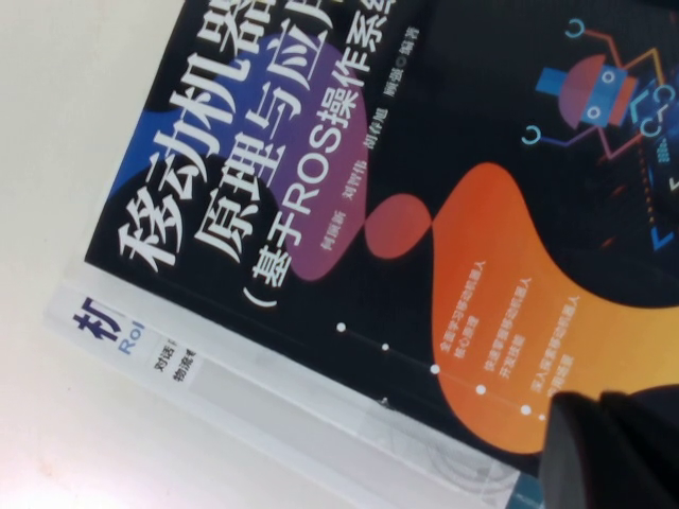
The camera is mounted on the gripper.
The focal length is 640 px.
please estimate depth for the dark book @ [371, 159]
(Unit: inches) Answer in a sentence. Seen from the camera, the dark book @ [371, 159] lies at a depth of 9.4 in.
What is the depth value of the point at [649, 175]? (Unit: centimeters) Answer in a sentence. The distance between the lens and the point at [649, 175] is 20.8 cm.
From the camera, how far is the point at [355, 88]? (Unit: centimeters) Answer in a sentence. The range from the camera to the point at [355, 88] is 24.4 cm.
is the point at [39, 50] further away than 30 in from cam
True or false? False
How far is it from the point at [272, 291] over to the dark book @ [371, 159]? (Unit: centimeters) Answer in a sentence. The point at [272, 291] and the dark book @ [371, 159] are 6.2 cm apart.
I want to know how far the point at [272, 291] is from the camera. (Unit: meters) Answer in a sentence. From the viewpoint of this photo, the point at [272, 291] is 0.245 m away.
